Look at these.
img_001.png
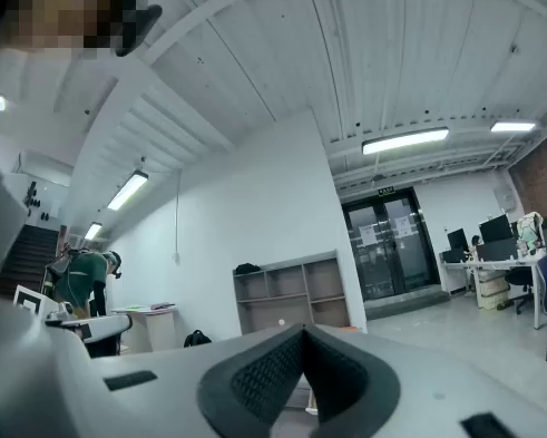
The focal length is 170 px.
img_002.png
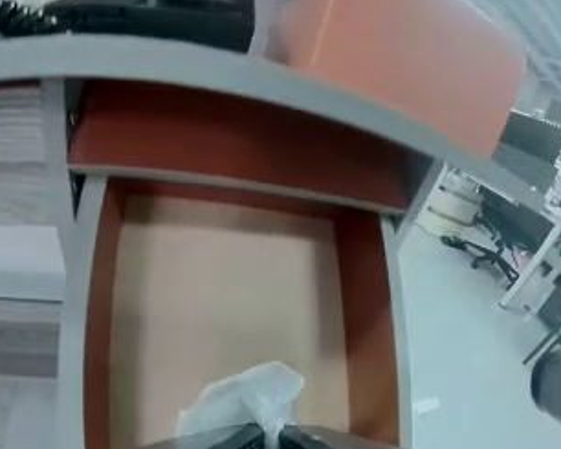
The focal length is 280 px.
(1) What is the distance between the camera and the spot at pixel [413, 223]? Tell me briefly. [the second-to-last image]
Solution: 2.93 m.
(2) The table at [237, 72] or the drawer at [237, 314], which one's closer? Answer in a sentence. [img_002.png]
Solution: The closer one is the table.
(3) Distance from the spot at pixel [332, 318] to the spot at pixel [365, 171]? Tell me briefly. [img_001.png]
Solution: About 2.46 m.
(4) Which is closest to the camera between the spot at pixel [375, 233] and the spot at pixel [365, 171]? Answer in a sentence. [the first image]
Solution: The spot at pixel [365, 171] is closer.
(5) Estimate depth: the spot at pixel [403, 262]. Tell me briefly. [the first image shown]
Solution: Maybe 2.84 m.
